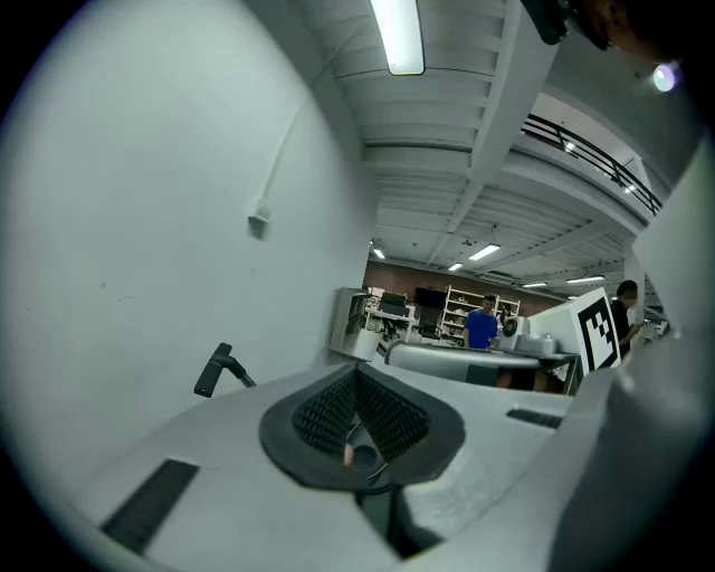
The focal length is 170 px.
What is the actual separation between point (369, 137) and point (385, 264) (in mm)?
3650

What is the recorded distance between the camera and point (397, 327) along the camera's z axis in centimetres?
443.6

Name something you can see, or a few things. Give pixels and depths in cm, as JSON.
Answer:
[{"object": "nozzle", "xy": [215, 372], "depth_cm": 35.6}]

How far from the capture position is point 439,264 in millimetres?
4542

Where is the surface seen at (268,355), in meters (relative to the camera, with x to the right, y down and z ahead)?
(-0.529, 0.424, 0.900)

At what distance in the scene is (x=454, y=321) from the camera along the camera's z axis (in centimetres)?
487.3

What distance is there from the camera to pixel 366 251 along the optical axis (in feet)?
7.728

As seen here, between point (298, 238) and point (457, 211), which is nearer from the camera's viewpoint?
point (298, 238)

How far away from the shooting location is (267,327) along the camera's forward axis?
0.865m

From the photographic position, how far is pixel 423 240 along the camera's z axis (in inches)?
151.76

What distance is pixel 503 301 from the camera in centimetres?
426.6

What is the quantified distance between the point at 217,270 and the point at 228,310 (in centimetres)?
17.8

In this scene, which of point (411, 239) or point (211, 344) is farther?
point (411, 239)

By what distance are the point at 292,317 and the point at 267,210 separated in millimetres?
683

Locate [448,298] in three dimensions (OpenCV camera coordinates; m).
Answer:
(2.747, 0.413, 4.704)

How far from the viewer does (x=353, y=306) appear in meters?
1.869

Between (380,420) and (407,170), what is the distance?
2.319 metres

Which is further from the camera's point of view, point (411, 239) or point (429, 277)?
point (429, 277)
